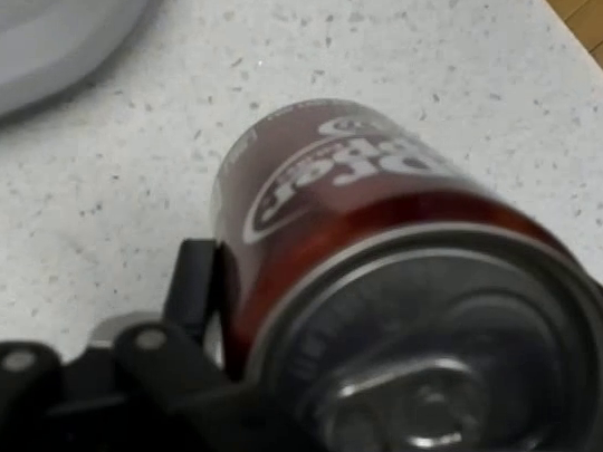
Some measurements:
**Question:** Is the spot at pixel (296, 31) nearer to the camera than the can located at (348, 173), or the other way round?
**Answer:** the can located at (348, 173)

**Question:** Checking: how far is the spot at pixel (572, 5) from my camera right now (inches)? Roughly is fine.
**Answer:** 42 inches

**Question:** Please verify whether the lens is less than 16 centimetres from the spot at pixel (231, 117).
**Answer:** no

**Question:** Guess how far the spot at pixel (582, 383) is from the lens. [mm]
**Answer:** 131 millimetres

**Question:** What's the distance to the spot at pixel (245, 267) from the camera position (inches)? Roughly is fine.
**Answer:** 5 inches

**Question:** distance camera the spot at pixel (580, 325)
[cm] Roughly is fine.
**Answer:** 13 centimetres

